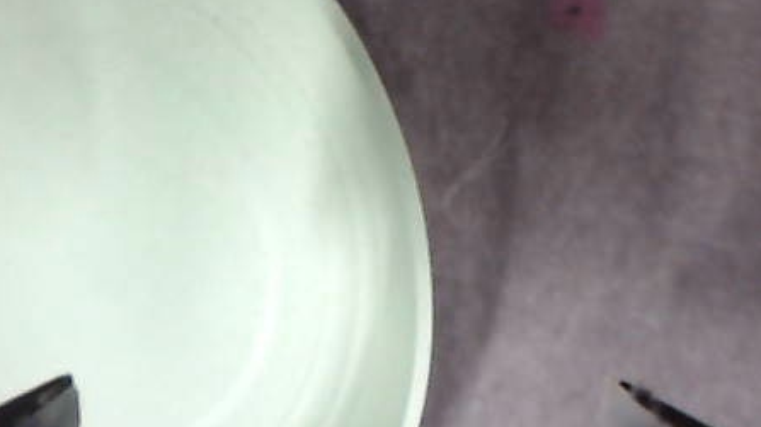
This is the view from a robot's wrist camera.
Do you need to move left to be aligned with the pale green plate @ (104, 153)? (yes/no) yes
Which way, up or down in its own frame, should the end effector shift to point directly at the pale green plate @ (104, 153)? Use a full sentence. For pointing at the pale green plate @ (104, 153), the required vertical shift in the tool frame is up.
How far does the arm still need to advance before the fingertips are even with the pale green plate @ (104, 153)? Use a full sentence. The remaining forward travel before the fingers are even with the pale green plate @ (104, 153) is 0.077 m.
